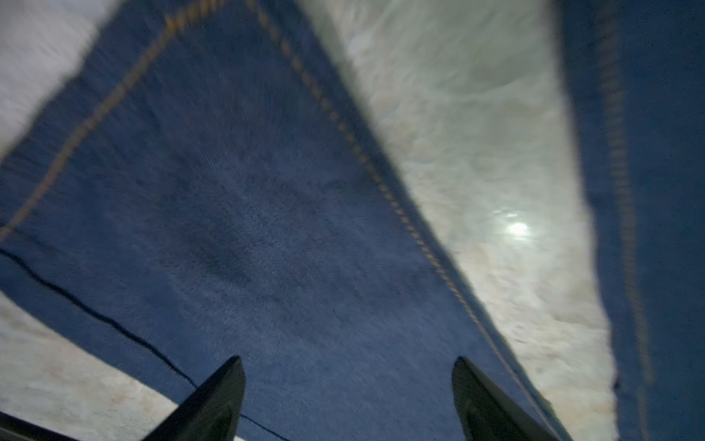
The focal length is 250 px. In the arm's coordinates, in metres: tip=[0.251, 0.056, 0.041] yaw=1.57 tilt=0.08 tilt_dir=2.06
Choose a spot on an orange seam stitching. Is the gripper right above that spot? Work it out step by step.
Orange seam stitching: pixel (314, 89)
Going straight down, the gripper lands at: (340, 304)
Gap right in the image ≈ -0.008 m
Gap up in the image ≈ 0.090 m
Image right, in the arm's axes = (cos(yaw), sin(yaw)) = (cos(1.57), sin(1.57)) = (0.001, 1.000)
Image up, in the arm's axes = (-sin(yaw), cos(yaw)) = (-1.000, 0.001)
Move = gap right * image right + gap up * image up = -0.008 * (0.001, 1.000) + 0.090 * (-1.000, 0.001) = (-0.090, -0.008) m
Goal = tip + move = (0.251, 0.056) + (-0.090, -0.008) = (0.161, 0.048) m
Length of the move = sqrt((-0.090)^2 + (-0.008)^2) = 0.090 m
Lined up (within 0.02 m)? 0.090 >= 0.02, so no
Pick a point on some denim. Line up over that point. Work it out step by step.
Denim: pixel (214, 224)
Going straight down, the gripper lands at: (340, 304)
Gap right in the image ≈ -0.052 m
Gap up in the image ≈ 0.044 m
Image right, in the arm's axes = (cos(yaw), sin(yaw)) = (cos(1.57), sin(1.57)) = (0.001, 1.000)
Image up, in the arm's axes = (-sin(yaw), cos(yaw)) = (-1.000, 0.001)
Move = gap right * image right + gap up * image up = -0.052 * (0.001, 1.000) + 0.044 * (-1.000, 0.001) = (-0.044, -0.052) m
Goal = tip + move = (0.251, 0.056) + (-0.044, -0.052) = (0.207, 0.004) m
Length of the move = sqrt((-0.044)^2 + (-0.052)^2) = 0.068 m
Already lined up (within 0.02 m)? 0.068 >= 0.02, so no
